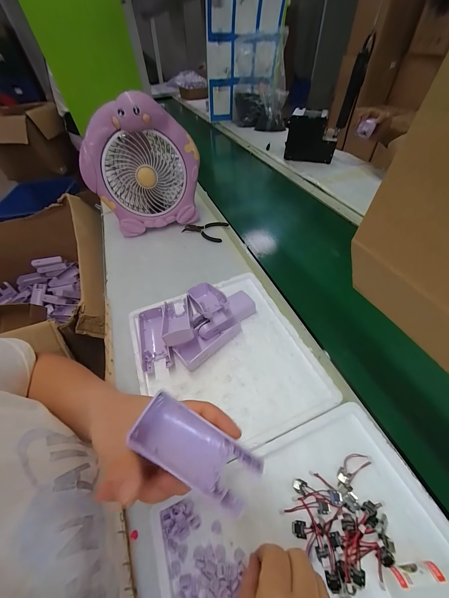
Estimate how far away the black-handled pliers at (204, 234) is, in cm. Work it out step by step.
Opposite edges: (181, 232), (229, 225)
Real span across the view ≈ 12.8 cm
Span in the image = √((229 - 181)² + (232 - 225)²) = 49 px
Focal length ≈ 230 px
Depth = focal length × real span / span in the image = 230 × 12.8 / 49 = 60.1 cm
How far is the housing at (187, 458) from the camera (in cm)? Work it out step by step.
Opposite edges: (129, 431), (241, 505)
Real span across the view ≈ 11.0 cm
Span in the image = √((241 - 129)² + (505 - 431)²) = 134 px
Depth = focal length × real span / span in the image = 230 × 11.0 / 134 = 18.9 cm
